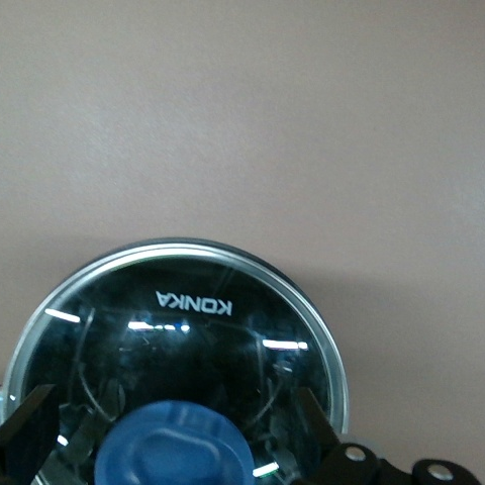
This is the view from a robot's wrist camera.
how far to the blue knob from the fingertips roughly 24 mm
